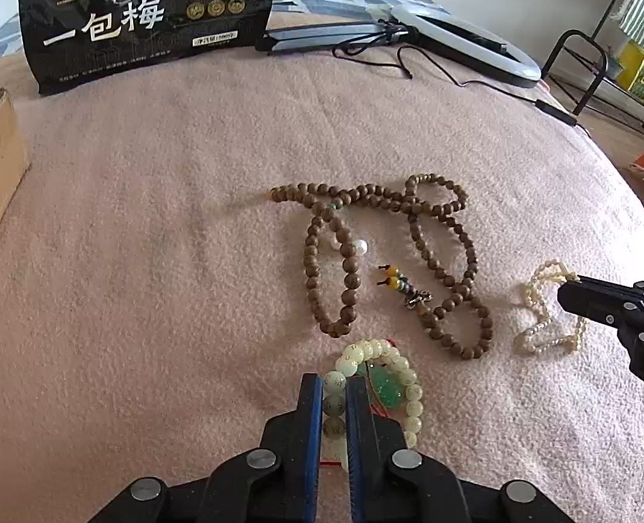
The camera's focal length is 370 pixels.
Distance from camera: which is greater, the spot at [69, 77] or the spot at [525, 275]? the spot at [69, 77]
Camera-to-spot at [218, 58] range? approx. 30.8 centimetres
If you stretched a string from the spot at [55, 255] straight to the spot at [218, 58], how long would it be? approx. 24.2 centimetres
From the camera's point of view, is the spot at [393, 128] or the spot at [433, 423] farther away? the spot at [393, 128]
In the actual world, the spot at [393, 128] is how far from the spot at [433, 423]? approx. 22.2 centimetres
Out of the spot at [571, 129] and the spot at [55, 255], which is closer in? the spot at [55, 255]
